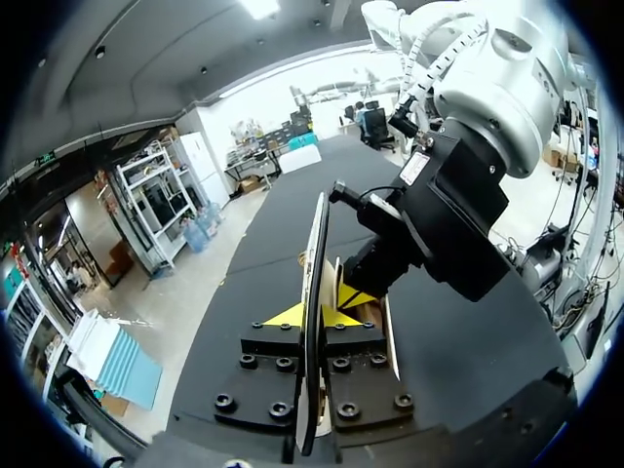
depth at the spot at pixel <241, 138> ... 510 cm
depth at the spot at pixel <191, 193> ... 384 cm
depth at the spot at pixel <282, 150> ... 488 cm
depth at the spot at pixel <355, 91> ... 189 cm
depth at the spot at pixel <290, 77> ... 424 cm
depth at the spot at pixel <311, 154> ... 149 cm
